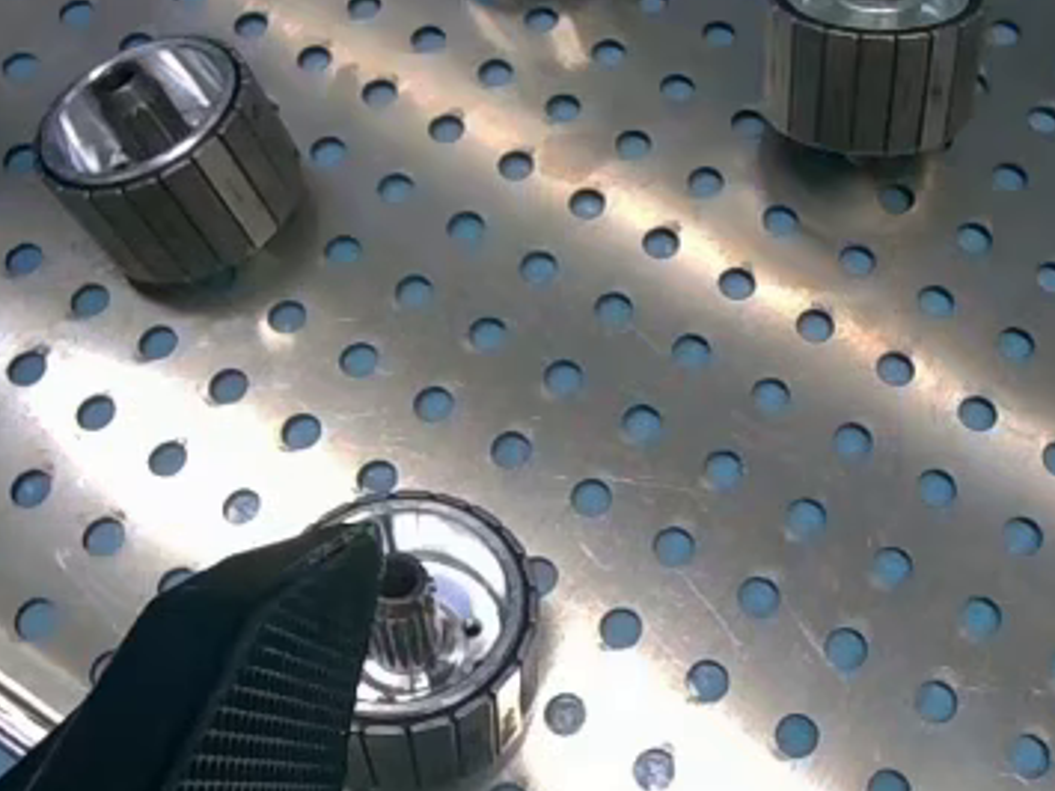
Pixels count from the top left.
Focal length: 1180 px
Before I do anything, I need to know how wide the metal roller at (167, 153) is. I need it in centimeters. 3.5
Tell me how far into the scene the metal roller at (167, 153) sits, measured from the camera. I need it in centimeters. 18.2
